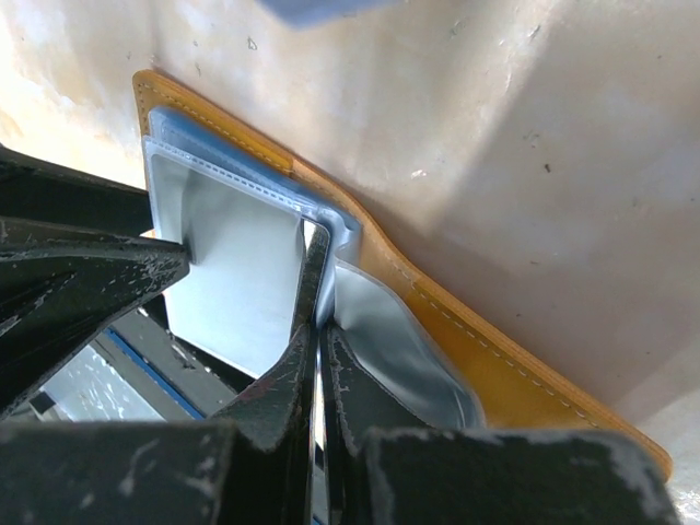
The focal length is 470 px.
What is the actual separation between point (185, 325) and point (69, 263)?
6.8 cm

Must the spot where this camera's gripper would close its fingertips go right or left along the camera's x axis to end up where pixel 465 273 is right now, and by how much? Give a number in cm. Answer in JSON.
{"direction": "right", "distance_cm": 3.5}

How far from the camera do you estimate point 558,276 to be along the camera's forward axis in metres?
0.094

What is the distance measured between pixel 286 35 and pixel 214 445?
0.092m

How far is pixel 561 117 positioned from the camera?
0.078 meters

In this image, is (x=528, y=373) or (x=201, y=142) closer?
(x=528, y=373)

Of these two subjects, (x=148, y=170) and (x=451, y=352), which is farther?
(x=148, y=170)

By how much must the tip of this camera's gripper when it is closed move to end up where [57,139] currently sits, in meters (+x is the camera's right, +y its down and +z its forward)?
(-0.116, -0.074, 0.049)

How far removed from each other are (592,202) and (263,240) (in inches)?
3.17

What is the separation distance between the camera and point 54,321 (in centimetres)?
12.1

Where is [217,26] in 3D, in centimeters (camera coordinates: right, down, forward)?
(-3.2, -5.6, 11.0)

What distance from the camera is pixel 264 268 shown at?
13.5 cm

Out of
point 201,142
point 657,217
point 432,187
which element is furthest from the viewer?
point 201,142

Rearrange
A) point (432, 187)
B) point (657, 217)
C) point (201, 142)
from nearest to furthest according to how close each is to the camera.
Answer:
point (657, 217) → point (432, 187) → point (201, 142)

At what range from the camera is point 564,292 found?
9.5cm

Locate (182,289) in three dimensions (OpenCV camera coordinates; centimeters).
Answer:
(-5.9, 0.9, 16.3)

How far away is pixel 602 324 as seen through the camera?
9.4 centimetres

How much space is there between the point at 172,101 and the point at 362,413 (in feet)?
0.325

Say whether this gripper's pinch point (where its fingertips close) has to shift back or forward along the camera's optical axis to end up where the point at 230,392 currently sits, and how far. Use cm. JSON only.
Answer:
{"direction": "forward", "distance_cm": 8.8}

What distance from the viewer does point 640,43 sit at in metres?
0.067

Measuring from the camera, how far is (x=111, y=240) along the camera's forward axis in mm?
121

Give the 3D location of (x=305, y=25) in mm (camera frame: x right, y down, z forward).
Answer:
(-9, -49, 97)

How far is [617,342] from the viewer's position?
95mm

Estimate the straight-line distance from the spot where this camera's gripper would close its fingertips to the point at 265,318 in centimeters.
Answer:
1.8

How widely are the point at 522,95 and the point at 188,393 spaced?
0.255 m

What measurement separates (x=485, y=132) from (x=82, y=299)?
0.108m

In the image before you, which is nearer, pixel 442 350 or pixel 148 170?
pixel 442 350
